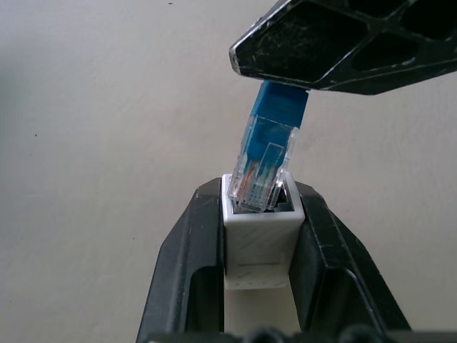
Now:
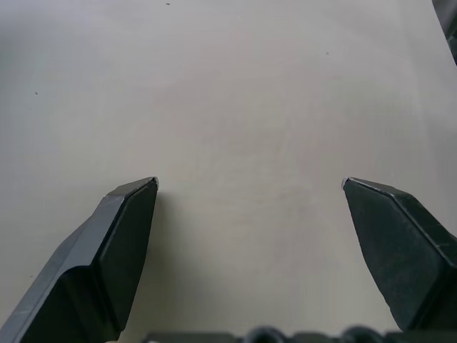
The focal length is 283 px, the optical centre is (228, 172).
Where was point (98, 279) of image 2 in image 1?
on the gripper
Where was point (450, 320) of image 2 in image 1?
on the gripper
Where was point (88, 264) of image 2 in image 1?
on the gripper
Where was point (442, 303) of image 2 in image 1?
on the gripper
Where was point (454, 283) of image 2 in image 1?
on the gripper
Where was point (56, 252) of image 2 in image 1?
on the gripper
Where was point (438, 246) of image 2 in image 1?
on the gripper
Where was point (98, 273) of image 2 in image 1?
on the gripper
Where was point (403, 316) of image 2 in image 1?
on the gripper
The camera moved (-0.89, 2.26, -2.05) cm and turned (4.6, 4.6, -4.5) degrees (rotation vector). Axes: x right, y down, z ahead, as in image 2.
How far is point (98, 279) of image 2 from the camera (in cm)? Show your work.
Same point in image 1: it moves with the camera, so can't triangulate
Depth by eye: about 6.0 cm
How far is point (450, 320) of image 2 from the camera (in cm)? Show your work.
Same point in image 1: it moves with the camera, so can't triangulate
Depth by eye: about 6.0 cm
